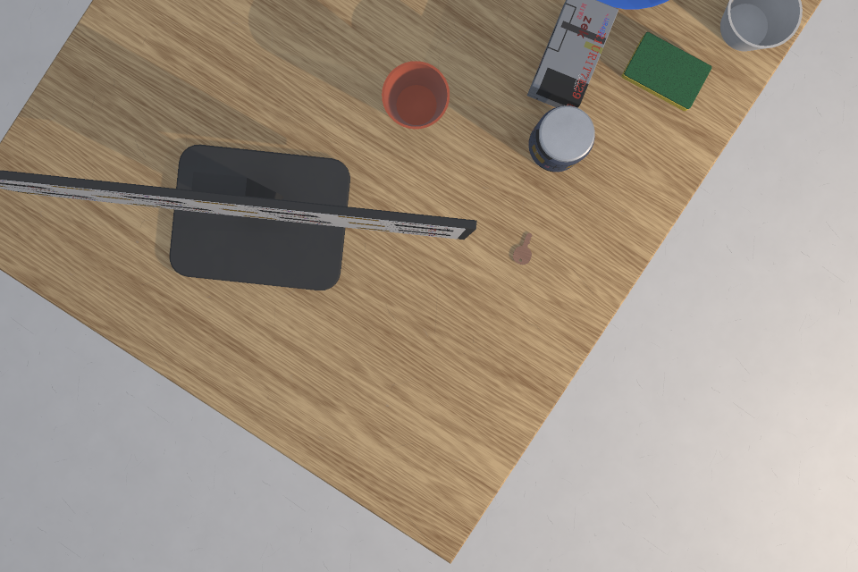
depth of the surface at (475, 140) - 1.36 m
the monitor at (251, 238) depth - 1.35 m
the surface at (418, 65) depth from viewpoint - 1.29 m
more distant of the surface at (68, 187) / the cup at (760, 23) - the cup at (760, 23)
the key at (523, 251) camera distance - 1.36 m
